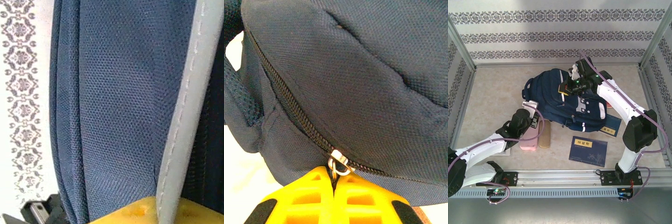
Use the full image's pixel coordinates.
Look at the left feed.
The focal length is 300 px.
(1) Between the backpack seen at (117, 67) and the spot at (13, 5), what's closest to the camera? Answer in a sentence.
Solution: Of the backpack seen at (117, 67) and the spot at (13, 5), the camera is closer to the backpack seen at (117, 67).
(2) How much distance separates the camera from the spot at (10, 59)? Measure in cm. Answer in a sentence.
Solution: In this image, the depth of the spot at (10, 59) is roughly 67.9 cm.
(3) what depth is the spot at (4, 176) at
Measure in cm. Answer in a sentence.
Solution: Looking through the camera, the spot at (4, 176) is about 72.8 cm away.
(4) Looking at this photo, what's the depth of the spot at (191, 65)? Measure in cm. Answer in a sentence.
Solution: From where the picture was taken, the spot at (191, 65) is about 5.9 cm away.
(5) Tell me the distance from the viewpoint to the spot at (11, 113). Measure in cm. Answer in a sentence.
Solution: From the viewpoint of this photo, the spot at (11, 113) is 70.6 cm away.
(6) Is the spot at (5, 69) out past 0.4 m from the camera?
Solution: Yes
